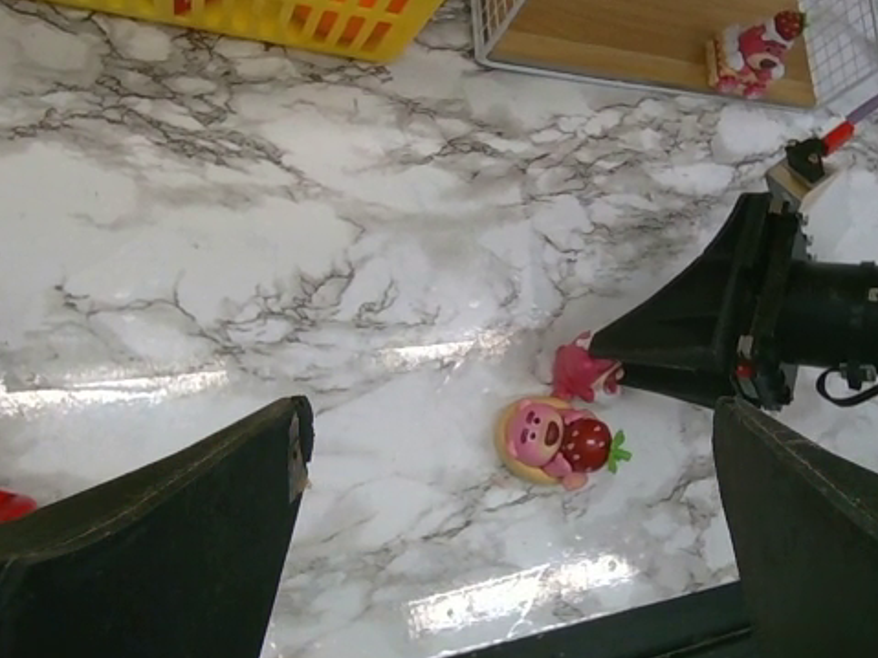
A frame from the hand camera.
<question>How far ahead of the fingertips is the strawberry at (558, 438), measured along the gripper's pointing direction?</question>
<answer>13.3 cm.</answer>
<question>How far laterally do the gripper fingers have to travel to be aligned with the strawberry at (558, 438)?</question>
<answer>1.7 cm to the right.</answer>
